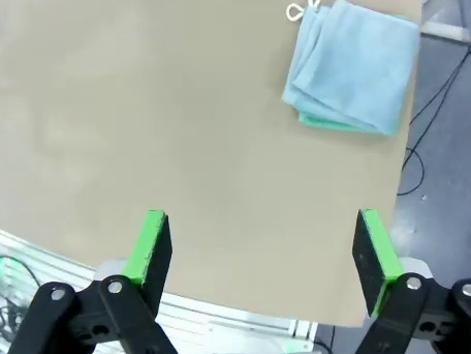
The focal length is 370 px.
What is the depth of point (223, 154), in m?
0.620
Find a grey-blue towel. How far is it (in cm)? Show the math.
Location: (356, 60)
Edge pixels: (293, 54), (407, 83)
Apparent span = sqrt((407 - 293)^2 + (83 - 54)^2) = 118 px
Physical span: about 18.9 cm
Depth = focal length * physical span / apparent span = 370 * 18.9 / 118 = 59.3 cm
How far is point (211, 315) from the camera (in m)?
0.756
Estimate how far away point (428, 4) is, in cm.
116.4
